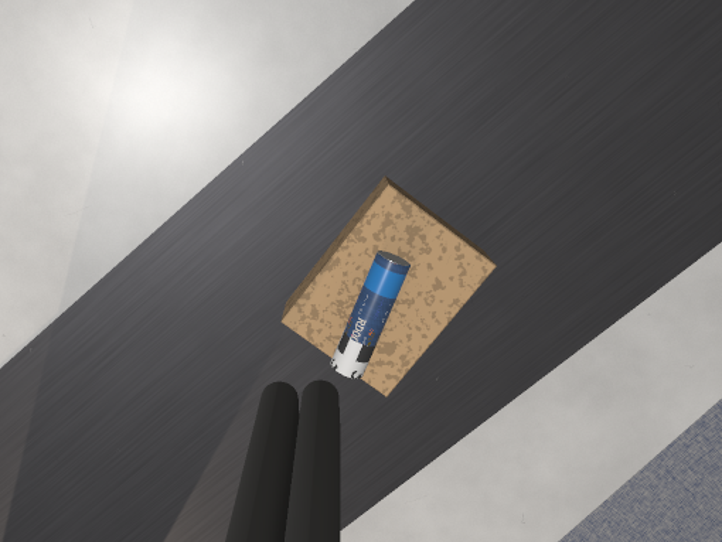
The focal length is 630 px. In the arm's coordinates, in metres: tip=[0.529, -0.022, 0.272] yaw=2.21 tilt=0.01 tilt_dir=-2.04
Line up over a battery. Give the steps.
Battery: at (370, 314)
Spot straight below the gripper: (330, 196)
Error right in the picture ≈ 0.020 m
Error up in the picture ≈ -0.052 m
Picture right, in the arm's axes = (cos(yaw), sin(yaw)) = (cos(2.21), sin(2.21)) = (-0.597, 0.803)
Picture up, in the arm's axes = (-sin(yaw), cos(yaw)) = (-0.803, -0.597)
Move = error right × picture right + error up × picture up = 0.020 × (-0.597, 0.803) + (-0.052) × (-0.803, -0.597) = (0.030, 0.047) m
Goal = tip + move = (0.529, -0.022) + (0.030, 0.047) = (0.559, 0.025) m
Length of the move = √(0.030² + 0.047²) = 0.056 m
Lined up to begin with (within 0.02 m)? 0.056 ≥ 0.02, so no
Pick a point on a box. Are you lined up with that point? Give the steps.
Box: at (418, 297)
Spot straight below the gripper: (330, 196)
Error right in the picture ≈ 0.046 m
Error up in the picture ≈ -0.050 m
Picture right, in the arm's axes = (cos(yaw), sin(yaw)) = (cos(2.21), sin(2.21)) = (-0.597, 0.803)
Picture up, in the arm's axes = (-sin(yaw), cos(yaw)) = (-0.803, -0.597)
Move = error right × picture right + error up × picture up = 0.046 × (-0.597, 0.803) + (-0.050) × (-0.803, -0.597) = (0.013, 0.067) m
Goal = tip + move = (0.529, -0.022) + (0.013, 0.067) = (0.542, 0.045) m
Length of the move = √(0.013² + 0.067²) = 0.068 m
Lined up (within 0.02 m)? 0.068 ≥ 0.02, so no
